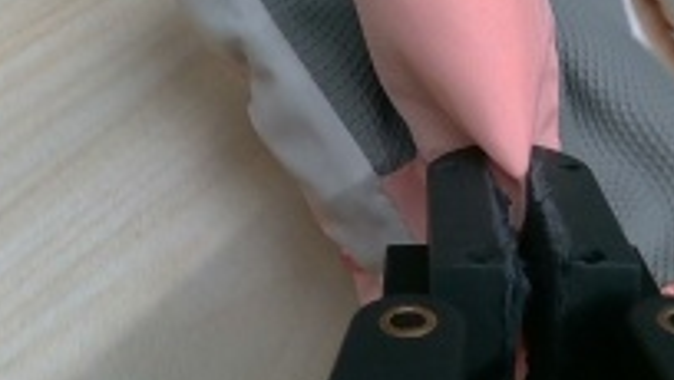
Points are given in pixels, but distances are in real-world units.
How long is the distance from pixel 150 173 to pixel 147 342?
35mm

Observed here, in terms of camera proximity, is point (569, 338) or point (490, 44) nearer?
point (569, 338)

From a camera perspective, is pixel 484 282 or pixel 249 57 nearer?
pixel 484 282

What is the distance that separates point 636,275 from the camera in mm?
73

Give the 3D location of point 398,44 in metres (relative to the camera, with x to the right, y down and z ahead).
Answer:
(0.009, -0.021, 0.103)

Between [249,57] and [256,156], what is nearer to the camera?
[249,57]

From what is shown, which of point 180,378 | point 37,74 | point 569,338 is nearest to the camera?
point 569,338

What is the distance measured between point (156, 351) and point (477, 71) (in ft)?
0.280

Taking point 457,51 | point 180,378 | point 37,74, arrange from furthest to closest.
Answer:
point 37,74 > point 180,378 > point 457,51

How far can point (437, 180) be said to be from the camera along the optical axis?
3.83 inches

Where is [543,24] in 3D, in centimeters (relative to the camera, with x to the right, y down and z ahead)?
(3.4, -2.8, 11.5)

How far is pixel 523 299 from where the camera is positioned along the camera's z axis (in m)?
0.083

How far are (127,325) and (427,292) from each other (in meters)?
0.081

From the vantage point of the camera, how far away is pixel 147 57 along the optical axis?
0.552 feet

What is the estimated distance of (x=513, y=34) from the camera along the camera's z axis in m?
0.104

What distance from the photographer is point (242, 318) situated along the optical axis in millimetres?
149

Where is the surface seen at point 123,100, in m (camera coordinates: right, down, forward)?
(-0.046, -0.020, 0.164)

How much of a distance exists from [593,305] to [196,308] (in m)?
0.093

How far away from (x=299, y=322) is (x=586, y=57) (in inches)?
3.16

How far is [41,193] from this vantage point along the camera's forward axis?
155 millimetres

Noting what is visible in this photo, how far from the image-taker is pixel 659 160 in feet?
0.440

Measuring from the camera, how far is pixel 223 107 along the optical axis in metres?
0.166

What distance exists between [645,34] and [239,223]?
0.387 feet
